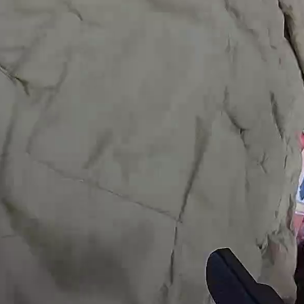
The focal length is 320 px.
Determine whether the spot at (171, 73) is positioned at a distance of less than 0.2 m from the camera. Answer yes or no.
yes
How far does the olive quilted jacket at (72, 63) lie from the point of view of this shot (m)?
approximately 0.099 m
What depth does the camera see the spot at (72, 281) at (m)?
approximately 0.103 m
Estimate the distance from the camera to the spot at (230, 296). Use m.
approximately 0.092 m
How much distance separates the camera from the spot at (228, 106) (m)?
approximately 0.182 m
